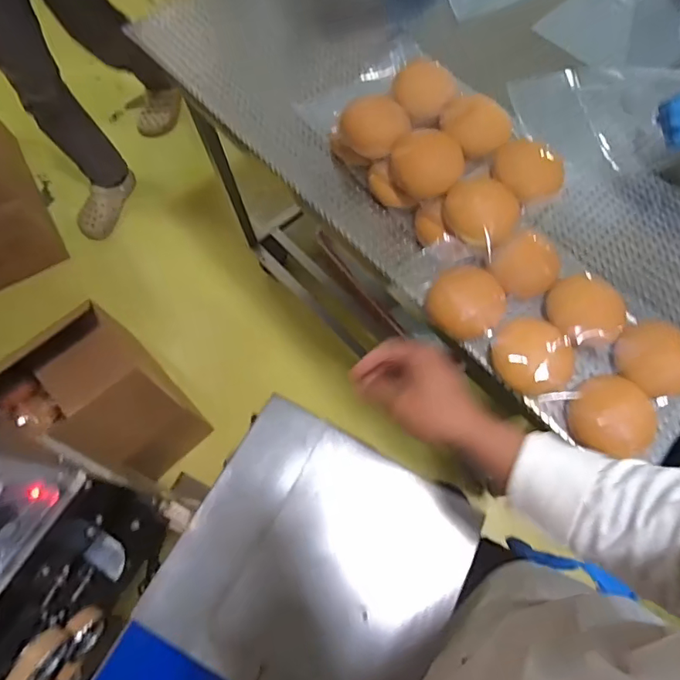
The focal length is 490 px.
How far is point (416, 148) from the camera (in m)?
0.66
